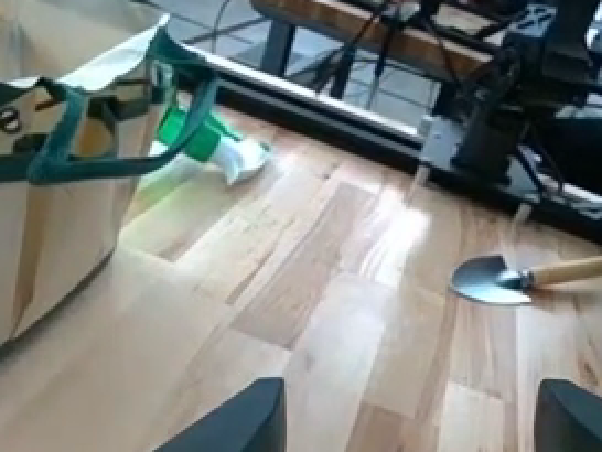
Prompt: Give me the range from the camera to the point at (x=131, y=232). Roughly is fine.
Response: 0.48 meters

Prompt: what depth is the point at (x=523, y=166) at
Roughly is fine.
Response: 0.75 meters

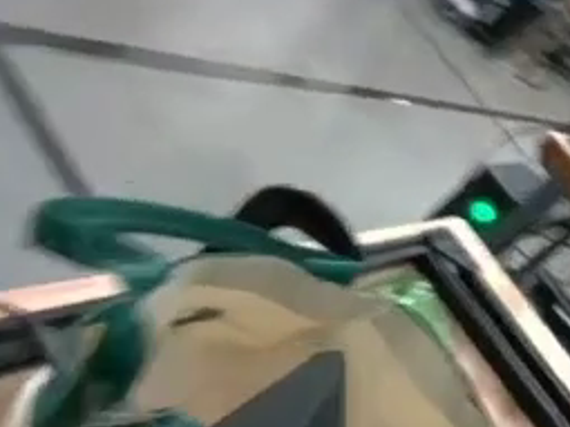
Prompt: Give me the range from the camera to the point at (x=385, y=5). Roughly is fine.
Response: 4.92 meters

Prompt: what depth is the point at (x=179, y=97) at
Roughly is fine.
Response: 2.46 meters

